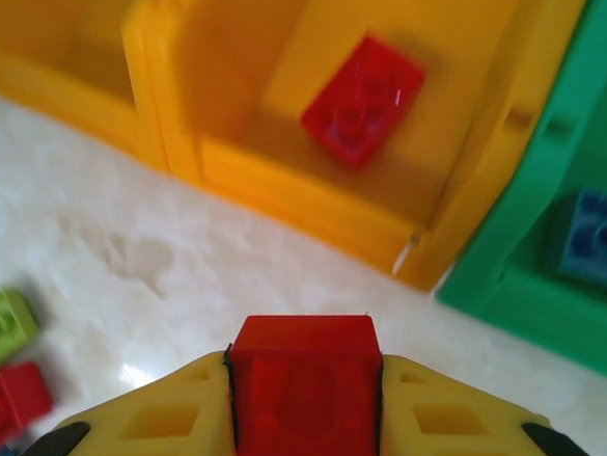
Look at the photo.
- spatial distance the surface at x=420, y=269 to the surface at x=159, y=329: 0.138 m
- distance between the surface at x=100, y=364 and the surface at x=287, y=9: 0.204 m
- the surface at x=156, y=342 camera distance: 0.210 m
- range to the surface at x=50, y=390: 0.221 m
- depth of the surface at x=287, y=9: 0.191 m
- range the surface at x=50, y=390 to the surface at x=156, y=342: 0.069 m
